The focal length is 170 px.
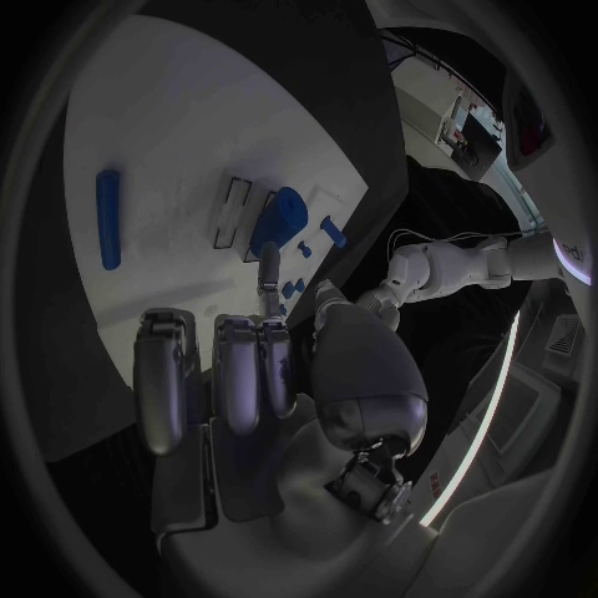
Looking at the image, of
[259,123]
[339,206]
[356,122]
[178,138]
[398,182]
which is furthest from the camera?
[398,182]

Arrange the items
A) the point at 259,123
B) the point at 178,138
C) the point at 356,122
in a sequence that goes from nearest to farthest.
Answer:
the point at 178,138 → the point at 259,123 → the point at 356,122

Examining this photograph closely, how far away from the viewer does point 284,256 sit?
24.2cm

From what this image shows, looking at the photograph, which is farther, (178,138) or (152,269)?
(152,269)

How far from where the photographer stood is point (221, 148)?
95 mm

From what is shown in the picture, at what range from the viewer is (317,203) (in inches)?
8.30

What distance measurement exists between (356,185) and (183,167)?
26.5cm

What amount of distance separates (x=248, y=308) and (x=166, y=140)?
0.226 m

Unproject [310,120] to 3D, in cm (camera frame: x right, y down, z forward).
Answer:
(1.5, -13.6, 12.4)

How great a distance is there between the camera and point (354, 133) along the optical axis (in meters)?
0.169

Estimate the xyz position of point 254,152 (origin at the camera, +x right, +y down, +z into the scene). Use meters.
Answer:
(-0.033, -0.095, 0.115)

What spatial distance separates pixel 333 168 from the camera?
7.51 inches

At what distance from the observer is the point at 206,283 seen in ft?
0.556

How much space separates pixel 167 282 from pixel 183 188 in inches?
2.91

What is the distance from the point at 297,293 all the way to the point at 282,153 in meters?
0.288

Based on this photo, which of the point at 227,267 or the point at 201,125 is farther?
the point at 227,267

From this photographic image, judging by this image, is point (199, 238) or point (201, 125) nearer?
point (201, 125)

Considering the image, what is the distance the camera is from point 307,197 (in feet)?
0.639

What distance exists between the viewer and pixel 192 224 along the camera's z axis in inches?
4.64

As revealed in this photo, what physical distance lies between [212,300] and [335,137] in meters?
0.217

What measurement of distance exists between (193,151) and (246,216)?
0.212ft

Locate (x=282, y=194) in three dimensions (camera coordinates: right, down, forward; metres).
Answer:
(-0.010, -0.068, 0.127)

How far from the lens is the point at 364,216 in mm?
384
